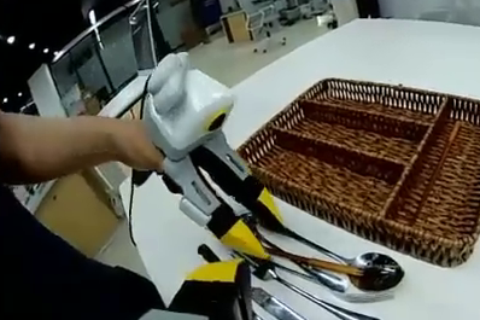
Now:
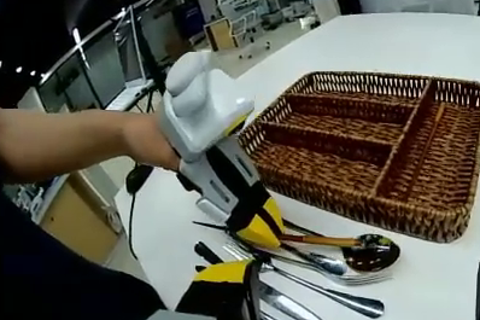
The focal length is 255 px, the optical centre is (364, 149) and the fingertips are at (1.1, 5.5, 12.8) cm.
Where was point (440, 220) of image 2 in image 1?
[447, 247]
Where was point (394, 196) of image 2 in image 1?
[403, 216]
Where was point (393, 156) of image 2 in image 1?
[405, 177]
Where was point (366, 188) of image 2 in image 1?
[375, 206]
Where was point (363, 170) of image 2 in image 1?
[373, 187]
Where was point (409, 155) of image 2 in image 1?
[420, 174]
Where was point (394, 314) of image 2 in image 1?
out of view
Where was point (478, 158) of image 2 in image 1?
out of view
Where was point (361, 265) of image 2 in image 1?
[364, 283]
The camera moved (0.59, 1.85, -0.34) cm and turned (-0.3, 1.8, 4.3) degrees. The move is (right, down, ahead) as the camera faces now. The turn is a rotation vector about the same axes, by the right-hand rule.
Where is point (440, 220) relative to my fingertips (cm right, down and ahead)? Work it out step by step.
Same point in image 1: (447, 247)
Lens distortion: too large to triangulate
Estimated depth ≈ 21.8 cm
Right of the camera ≈ 6.9 cm
Down from the camera ≈ 6.4 cm
From the fingertips = (right, down, depth) - fingertips = (6.9, 6.4, 21.8) - (1.1, 5.5, 12.8) = (5.8, 0.9, 9.0) cm
Between the fingers? no
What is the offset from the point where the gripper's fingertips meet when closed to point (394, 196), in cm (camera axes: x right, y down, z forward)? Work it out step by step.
Same point in image 1: (403, 216)
Lens distortion: too large to triangulate
Estimated depth ≈ 29.6 cm
Right of the camera = (x - centre x) × depth / focal length = (394 - 364) × 29.6 / 255 = 3.5 cm
Down from the camera = (y - centre y) × depth / focal length = (196 - 149) × 29.6 / 255 = 5.5 cm
From the fingertips = (right, down, depth) - fingertips = (3.5, 5.5, 29.6) - (1.1, 5.5, 12.8) = (2.4, 0.0, 16.8) cm
Between the fingers? no
